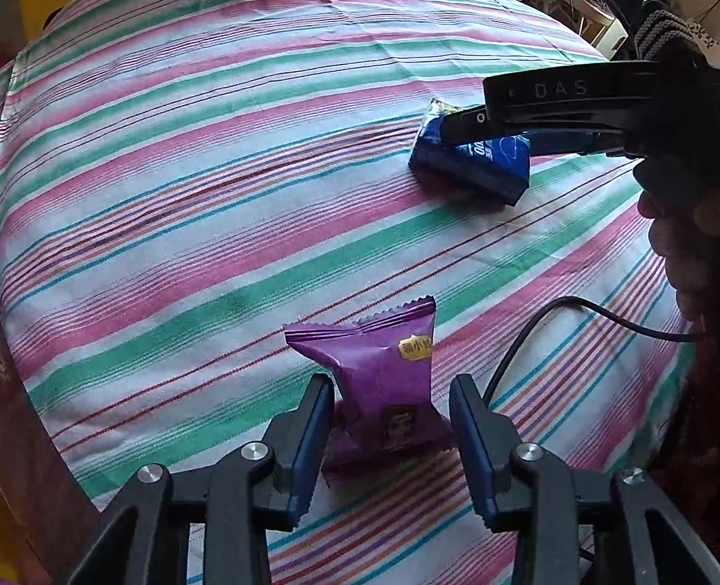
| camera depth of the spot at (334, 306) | 16.1 centimetres |
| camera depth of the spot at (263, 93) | 21.6 centimetres |
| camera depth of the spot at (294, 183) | 18.7 centimetres |
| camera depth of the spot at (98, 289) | 14.0 centimetres |
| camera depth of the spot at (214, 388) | 13.5 centimetres |
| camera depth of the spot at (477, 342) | 16.6 centimetres |
